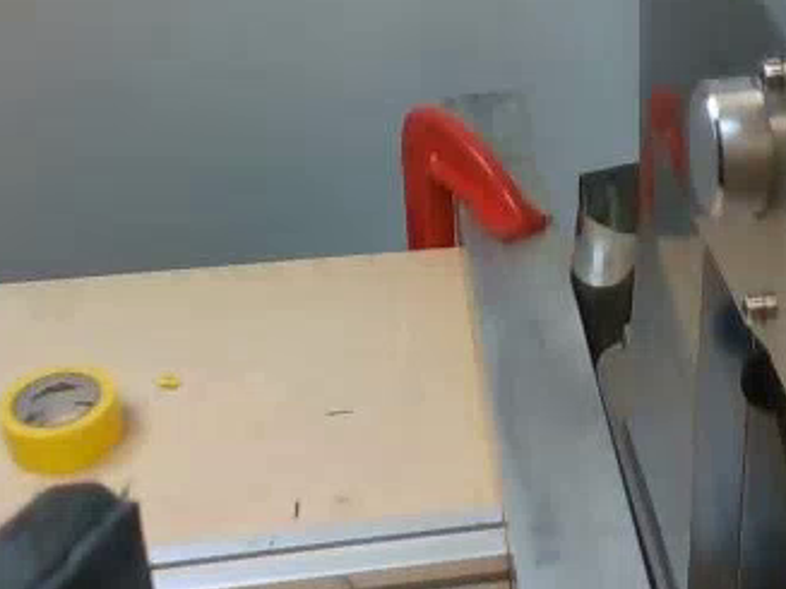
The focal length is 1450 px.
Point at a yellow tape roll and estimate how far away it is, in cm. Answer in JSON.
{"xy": [61, 417], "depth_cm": 69.7}
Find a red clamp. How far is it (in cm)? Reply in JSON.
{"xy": [445, 159], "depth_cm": 79.3}
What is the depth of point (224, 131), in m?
0.889
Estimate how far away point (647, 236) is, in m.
0.558
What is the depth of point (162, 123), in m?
0.884
